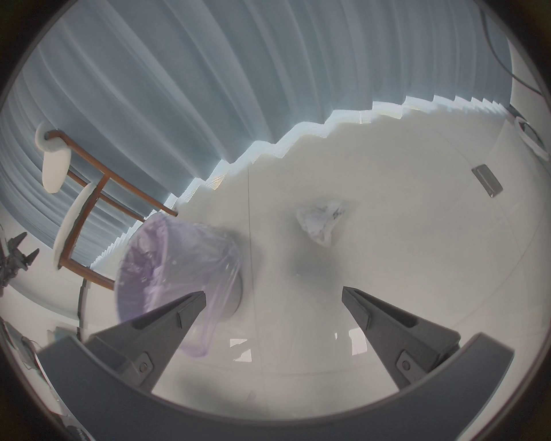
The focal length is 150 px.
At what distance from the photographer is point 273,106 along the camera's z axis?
453 mm

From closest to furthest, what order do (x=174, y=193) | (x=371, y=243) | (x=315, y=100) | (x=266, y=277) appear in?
(x=371, y=243), (x=266, y=277), (x=315, y=100), (x=174, y=193)

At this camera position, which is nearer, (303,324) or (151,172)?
(303,324)

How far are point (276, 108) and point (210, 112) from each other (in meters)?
0.241

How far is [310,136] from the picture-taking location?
0.545 m

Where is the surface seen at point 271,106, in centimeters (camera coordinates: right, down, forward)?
(-1.2, -40.4, 44.9)

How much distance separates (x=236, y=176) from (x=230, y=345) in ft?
1.950

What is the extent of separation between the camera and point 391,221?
28.8 cm

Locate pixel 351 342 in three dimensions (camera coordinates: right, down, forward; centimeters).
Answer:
(14.9, 23.3, 21.6)

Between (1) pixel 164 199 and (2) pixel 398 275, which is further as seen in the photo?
(1) pixel 164 199

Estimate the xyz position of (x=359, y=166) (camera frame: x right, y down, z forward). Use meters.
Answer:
(0.251, -0.161, 0.390)

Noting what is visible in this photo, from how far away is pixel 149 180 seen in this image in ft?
2.121

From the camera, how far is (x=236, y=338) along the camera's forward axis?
304 mm

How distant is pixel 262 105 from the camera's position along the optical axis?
444 millimetres

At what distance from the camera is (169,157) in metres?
0.599

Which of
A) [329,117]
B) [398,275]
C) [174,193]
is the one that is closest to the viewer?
[398,275]

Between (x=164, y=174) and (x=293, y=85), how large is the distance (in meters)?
0.695

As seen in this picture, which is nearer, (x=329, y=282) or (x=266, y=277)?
(x=329, y=282)

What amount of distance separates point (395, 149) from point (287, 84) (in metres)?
0.436

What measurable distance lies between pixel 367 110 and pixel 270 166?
0.499 metres

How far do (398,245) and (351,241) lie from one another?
10.5cm

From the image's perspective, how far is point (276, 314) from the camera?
301mm

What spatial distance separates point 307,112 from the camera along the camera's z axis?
516mm
